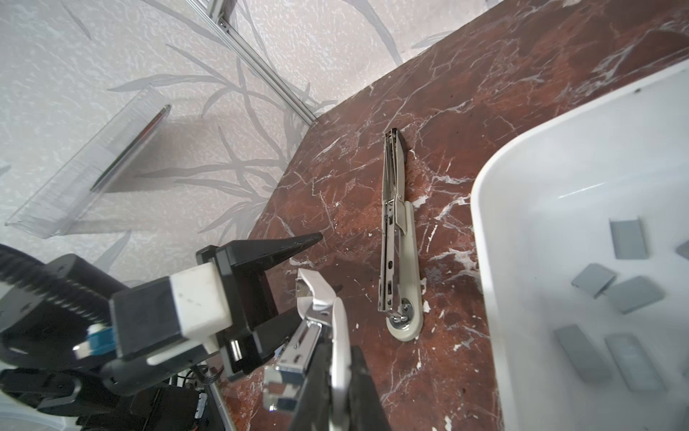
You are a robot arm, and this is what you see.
Camera distance of pixel (57, 321)?
Options: 2.7 in | 6.0 in
6.0 in
What distance separates pixel (561, 131) from the camera?
Options: 6.4 in | 4.3 in | 2.9 in
6.4 in
What margin of depth does pixel (69, 236) have over pixel (431, 244)?
Options: 11.1 in | 34.6 in | 19.6 in
11.1 in
Estimate how far from the lens pixel (615, 102) is.
Options: 10.1 in | 5.7 in
5.7 in
